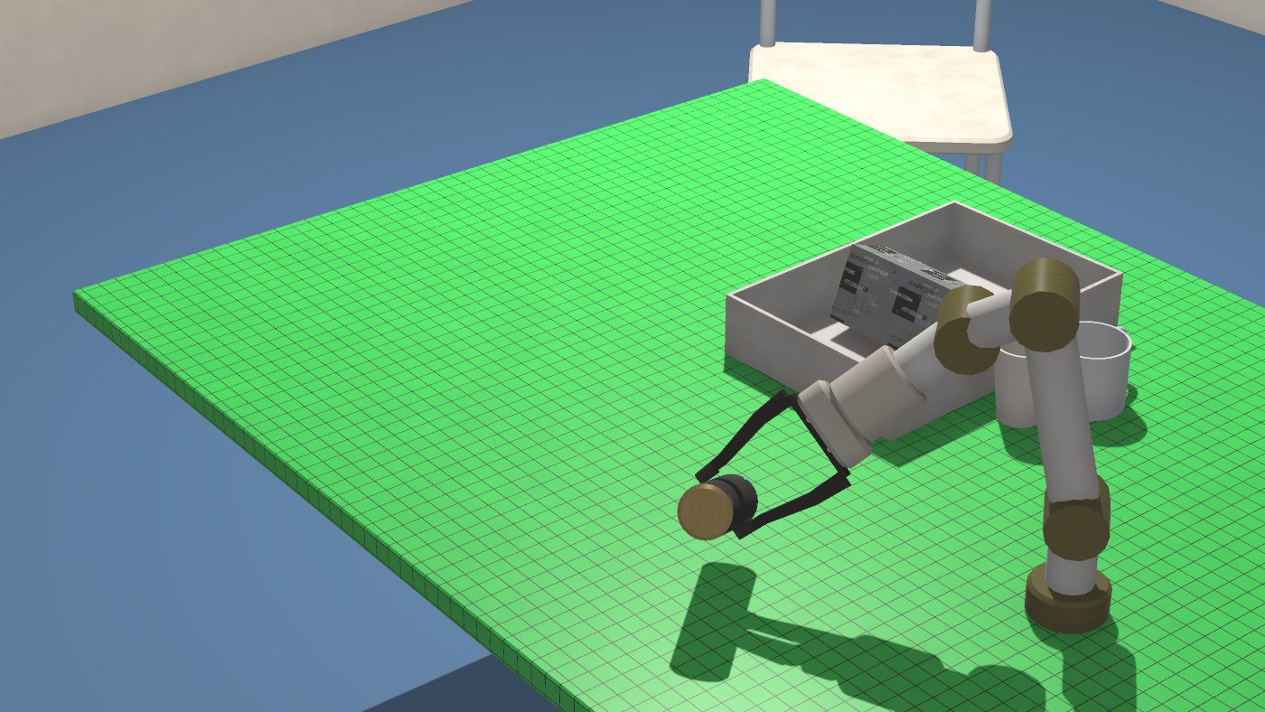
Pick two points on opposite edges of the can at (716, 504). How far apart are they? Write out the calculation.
True span ≈ 5.1 cm
Opposite edges: (705, 481), (729, 531)
Span in pixels = sqrt((729 - 705)^2 + (531 - 481)^2) = 55 px
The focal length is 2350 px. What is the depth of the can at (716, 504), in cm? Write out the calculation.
Depth = focal length * true span / span in pixels = 2350 * 5.1 / 55 = 217.9 cm
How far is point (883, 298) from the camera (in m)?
2.648
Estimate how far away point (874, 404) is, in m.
2.178
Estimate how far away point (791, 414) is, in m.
2.561
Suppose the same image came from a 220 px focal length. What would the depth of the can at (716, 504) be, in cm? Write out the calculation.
Depth = focal length * true span / span in pixels = 220 * 5.1 / 55 = 20.4 cm
